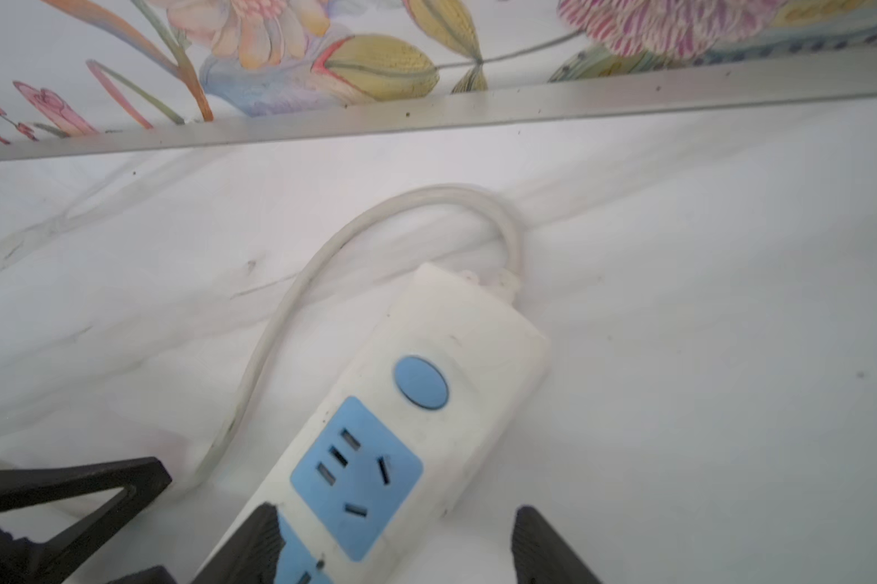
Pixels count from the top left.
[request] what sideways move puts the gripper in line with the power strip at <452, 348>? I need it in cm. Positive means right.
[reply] 1.6
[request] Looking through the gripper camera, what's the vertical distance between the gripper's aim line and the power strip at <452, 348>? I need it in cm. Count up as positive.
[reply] 2.9
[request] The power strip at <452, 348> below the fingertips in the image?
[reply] no
